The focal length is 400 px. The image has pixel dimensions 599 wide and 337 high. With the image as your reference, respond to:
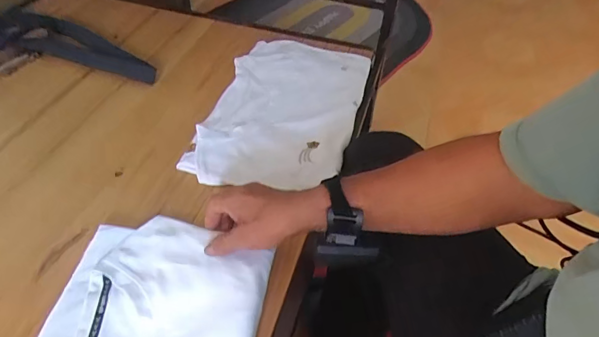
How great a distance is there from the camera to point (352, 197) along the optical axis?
15.89 inches

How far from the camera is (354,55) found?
756 millimetres

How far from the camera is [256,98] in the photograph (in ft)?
2.218

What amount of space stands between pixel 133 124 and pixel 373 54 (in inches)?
18.39

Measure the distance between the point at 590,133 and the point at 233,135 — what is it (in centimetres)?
45.6

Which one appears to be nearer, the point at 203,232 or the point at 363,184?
the point at 363,184

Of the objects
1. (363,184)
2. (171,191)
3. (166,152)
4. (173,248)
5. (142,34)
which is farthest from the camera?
(142,34)

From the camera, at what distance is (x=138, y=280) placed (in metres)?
0.456

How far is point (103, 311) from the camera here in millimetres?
434

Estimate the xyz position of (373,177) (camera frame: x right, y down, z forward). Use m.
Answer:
(0.076, 0.009, 0.408)

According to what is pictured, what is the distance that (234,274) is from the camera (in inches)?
17.60

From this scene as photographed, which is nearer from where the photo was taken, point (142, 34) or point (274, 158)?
point (274, 158)

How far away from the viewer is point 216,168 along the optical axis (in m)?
0.578

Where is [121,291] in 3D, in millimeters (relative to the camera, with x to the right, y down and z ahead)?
(-199, 138, 447)

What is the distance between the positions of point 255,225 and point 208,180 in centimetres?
17.0

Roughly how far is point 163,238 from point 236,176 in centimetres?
13.3

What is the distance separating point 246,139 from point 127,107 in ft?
0.694

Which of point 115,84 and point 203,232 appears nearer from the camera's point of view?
point 203,232

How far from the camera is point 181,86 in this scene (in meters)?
0.765

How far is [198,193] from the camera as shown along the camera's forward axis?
55.5cm

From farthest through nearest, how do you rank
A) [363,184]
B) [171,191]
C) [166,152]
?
1. [166,152]
2. [171,191]
3. [363,184]

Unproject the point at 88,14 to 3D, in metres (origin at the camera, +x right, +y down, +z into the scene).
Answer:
(-0.469, -0.344, 0.892)

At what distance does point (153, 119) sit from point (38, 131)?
18.7 cm
